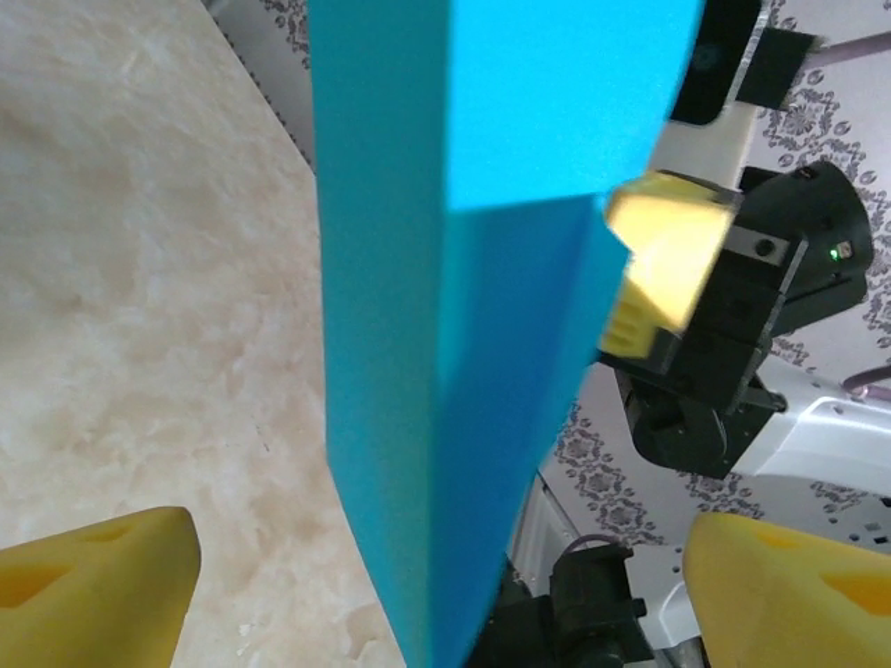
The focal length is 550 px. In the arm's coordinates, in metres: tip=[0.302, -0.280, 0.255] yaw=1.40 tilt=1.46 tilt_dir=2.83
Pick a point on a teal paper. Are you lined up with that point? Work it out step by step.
Teal paper: at (481, 125)
Spot straight below the gripper: (441, 538)
Offset right in the picture ≈ -0.046 m (measured in the arm's xy plane; from this camera angle, the point appears right of the landing spot)
Offset up in the picture ≈ 0.022 m
Picture right, in the arm's axes = (cos(yaw), sin(yaw)) = (cos(1.40), sin(1.40)) = (0.170, 0.985)
Picture up, in the arm's axes = (-sin(yaw), cos(yaw)) = (-0.985, 0.170)
Move = offset right × picture right + offset up × picture up = -0.046 × (0.170, 0.985) + 0.022 × (-0.985, 0.170) = (-0.029, -0.042) m
Goal = tip + move = (0.302, -0.280) + (-0.029, -0.042) = (0.273, -0.322) m
Length of the move = √((-0.029)² + (-0.042)²) = 0.051 m
Lined up (within 0.02 m)? 0.051 ≥ 0.02, so no
